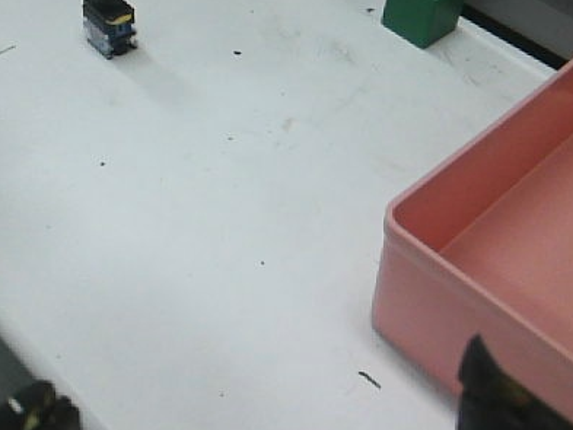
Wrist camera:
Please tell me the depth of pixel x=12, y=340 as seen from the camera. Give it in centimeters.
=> Around 42.0 cm.
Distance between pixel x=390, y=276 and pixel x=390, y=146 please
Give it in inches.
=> 7.1 in or so.
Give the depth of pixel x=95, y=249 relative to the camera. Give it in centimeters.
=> It's about 46.4 cm away.
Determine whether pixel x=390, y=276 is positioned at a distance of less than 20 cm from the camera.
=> Nope.
